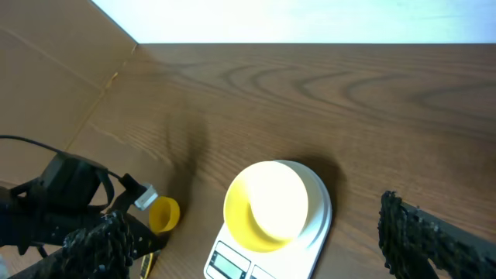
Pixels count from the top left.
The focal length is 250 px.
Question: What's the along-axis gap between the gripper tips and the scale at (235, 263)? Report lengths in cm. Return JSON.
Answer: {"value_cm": 19.3}

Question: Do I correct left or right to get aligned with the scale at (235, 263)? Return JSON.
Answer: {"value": "left"}

